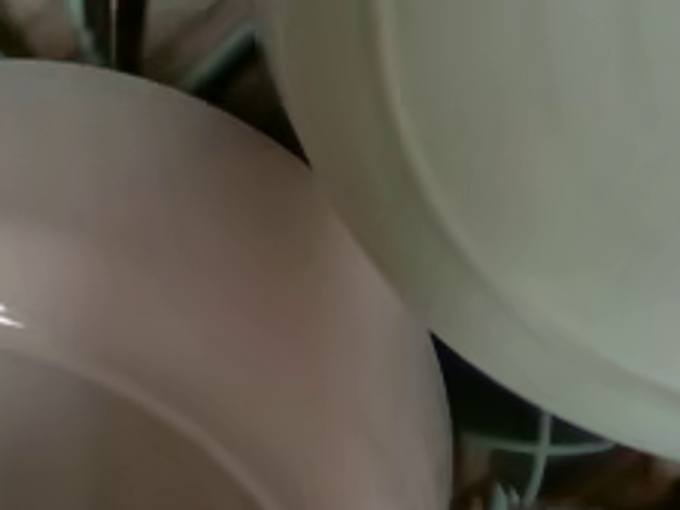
Query: Is distance camera to the point at (153,183) smaller than 6.6 inches?
1) No
2) Yes
Result: 2
Query: What's the camera's distance to the point at (368,380)?
1) 8.2 inches
2) 4.3 inches
3) 15.9 inches
Result: 2
Query: So how far away from us is the point at (575,268) in this picture?
1) 3.4 inches
2) 6.3 inches
Result: 1
Query: distance from camera to the point at (490,268)?
1) 2.3 inches
2) 5.2 inches
3) 3.4 inches
4) 7.8 inches
Result: 3
Query: depth of the point at (135,475)
1) 1.9 inches
2) 3.5 inches
Result: 2
Query: How far off is the point at (557,338) from whoever took this picture?
1) 5.7 inches
2) 9.3 inches
3) 15.2 inches
4) 3.5 inches
Result: 4
Query: What's the camera's distance to the point at (198,235)?
1) 3.9 inches
2) 5.7 inches
Result: 1
Query: How much is the distance from the point at (368,380) to the point at (198,235)?
1) 2.0 inches
2) 1.0 inches
Result: 2
